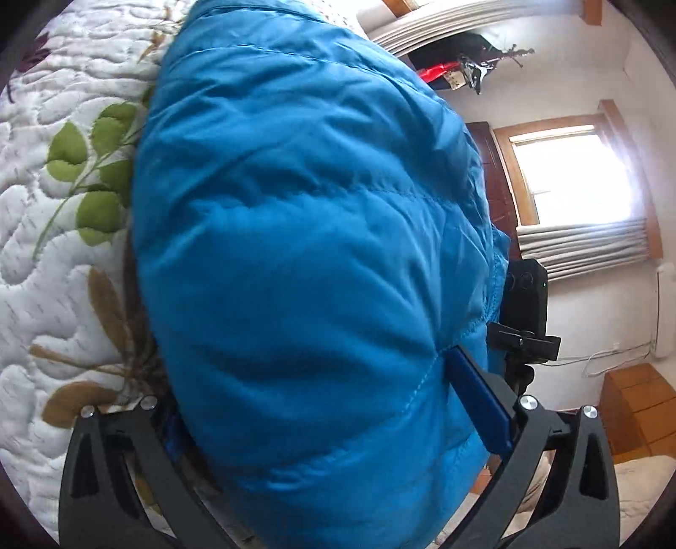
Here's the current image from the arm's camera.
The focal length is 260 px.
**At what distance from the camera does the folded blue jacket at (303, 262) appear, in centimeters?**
5.9 cm

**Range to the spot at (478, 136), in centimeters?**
192.0 cm

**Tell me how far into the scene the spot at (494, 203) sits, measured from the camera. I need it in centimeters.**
194.3 cm

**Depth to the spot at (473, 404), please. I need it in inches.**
3.3 in

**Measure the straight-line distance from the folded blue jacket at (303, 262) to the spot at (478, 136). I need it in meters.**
2.639 m

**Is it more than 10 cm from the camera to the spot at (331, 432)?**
No

